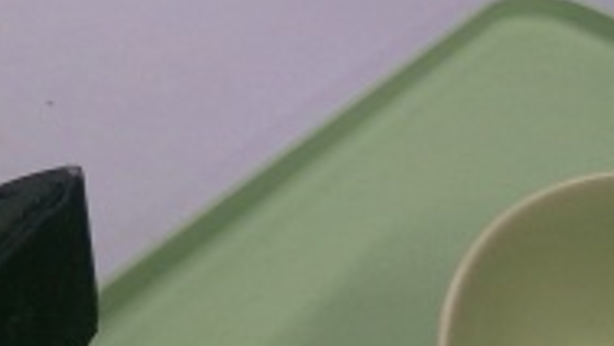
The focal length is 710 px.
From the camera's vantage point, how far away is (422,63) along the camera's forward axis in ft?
0.975

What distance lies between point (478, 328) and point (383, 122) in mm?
127

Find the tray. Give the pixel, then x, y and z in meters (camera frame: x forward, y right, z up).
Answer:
(298, 301), at (0.217, -0.002, -0.039)

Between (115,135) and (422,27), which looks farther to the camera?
(422,27)

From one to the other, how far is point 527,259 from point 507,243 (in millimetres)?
11

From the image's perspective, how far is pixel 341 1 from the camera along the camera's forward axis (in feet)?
1.138

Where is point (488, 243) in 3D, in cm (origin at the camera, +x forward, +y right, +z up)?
(15.8, 4.1, -1.6)

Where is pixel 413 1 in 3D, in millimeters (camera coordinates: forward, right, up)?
(350, 53, 86)

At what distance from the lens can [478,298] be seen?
0.160 metres

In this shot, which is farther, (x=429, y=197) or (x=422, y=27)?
(x=422, y=27)

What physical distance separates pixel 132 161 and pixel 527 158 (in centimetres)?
14.8

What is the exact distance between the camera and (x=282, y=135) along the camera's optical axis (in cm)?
27.5

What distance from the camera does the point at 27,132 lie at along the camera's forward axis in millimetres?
270

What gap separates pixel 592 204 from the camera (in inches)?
6.73

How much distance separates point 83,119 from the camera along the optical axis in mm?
277

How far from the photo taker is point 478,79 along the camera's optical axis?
302mm

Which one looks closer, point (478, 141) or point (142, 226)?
point (142, 226)

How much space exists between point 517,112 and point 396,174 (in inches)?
2.60
